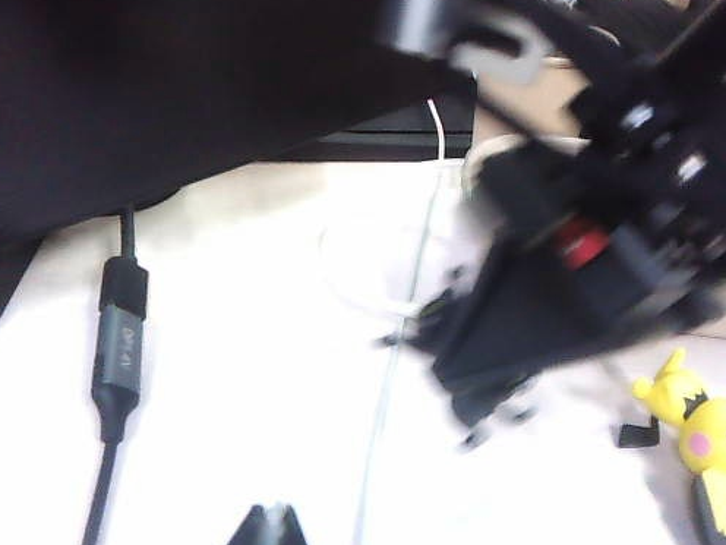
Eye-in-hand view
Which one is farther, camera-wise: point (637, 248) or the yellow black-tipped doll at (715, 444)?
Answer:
the yellow black-tipped doll at (715, 444)
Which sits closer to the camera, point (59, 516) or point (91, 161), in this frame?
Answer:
point (59, 516)
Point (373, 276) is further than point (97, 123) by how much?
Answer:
around 0.074 m
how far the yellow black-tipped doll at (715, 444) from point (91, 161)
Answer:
around 0.258 m
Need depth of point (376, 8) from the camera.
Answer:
around 0.319 m
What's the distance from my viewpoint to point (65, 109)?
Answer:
around 0.248 m
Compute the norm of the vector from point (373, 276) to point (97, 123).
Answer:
around 0.147 m
